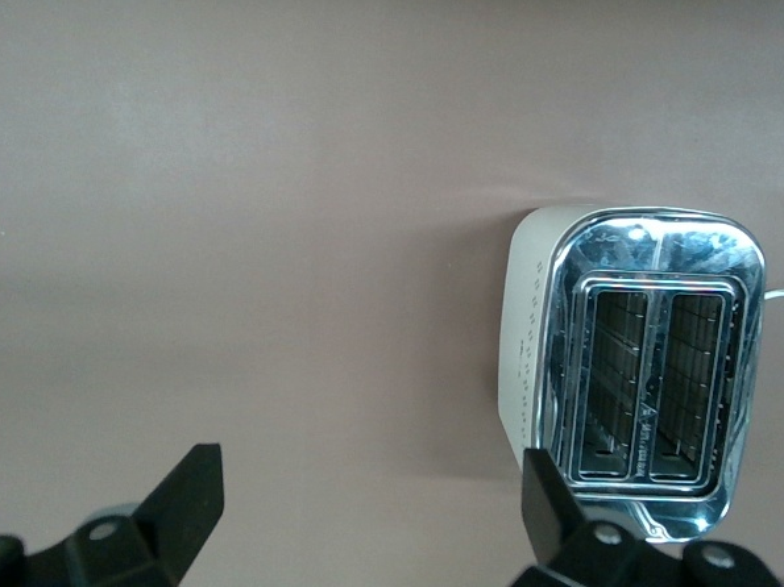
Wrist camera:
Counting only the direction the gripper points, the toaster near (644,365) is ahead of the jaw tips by 7.5 inches.
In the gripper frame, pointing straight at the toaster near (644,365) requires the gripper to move down.
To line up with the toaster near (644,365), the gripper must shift right.
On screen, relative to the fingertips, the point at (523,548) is lower.
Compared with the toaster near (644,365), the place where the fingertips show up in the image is lower.
